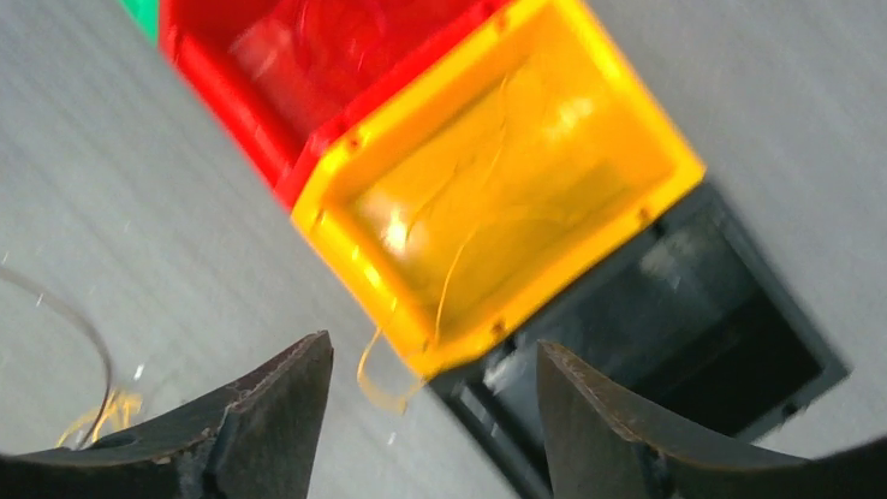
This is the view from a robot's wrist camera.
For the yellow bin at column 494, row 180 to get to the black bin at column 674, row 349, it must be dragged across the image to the right.
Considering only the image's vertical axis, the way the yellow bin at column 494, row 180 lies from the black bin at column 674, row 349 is up.
